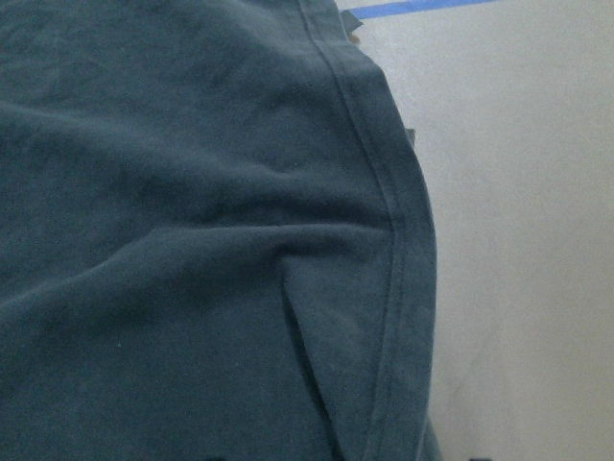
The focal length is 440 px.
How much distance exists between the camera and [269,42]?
261 millimetres

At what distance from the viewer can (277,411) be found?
19.4cm

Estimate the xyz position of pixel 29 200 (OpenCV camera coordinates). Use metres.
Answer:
(-0.147, -0.015, 0.234)

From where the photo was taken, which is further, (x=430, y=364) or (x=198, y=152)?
(x=198, y=152)

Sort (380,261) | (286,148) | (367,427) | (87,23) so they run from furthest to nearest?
(87,23), (286,148), (380,261), (367,427)

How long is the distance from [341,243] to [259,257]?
0.133 ft

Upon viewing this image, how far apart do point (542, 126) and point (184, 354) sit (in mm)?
231

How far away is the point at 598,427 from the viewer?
0.200 meters

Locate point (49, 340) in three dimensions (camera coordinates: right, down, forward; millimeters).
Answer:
(-120, 52, 205)

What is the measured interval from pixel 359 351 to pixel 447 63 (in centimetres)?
18.4

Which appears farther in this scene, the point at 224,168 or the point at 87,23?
the point at 87,23

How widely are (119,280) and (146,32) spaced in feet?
0.512

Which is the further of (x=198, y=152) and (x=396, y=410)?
(x=198, y=152)

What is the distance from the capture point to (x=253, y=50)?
25.8cm

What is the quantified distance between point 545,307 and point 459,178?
8.0 cm

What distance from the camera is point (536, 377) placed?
0.208 meters

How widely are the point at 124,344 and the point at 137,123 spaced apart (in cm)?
12.0

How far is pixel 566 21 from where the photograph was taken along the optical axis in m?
0.283

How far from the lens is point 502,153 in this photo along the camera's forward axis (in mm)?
251

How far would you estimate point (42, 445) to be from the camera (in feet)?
0.629

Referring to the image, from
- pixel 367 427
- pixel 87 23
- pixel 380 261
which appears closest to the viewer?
pixel 367 427

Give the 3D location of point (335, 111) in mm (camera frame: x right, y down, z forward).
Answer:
(15, -64, 241)

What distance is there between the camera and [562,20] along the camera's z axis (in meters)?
0.284
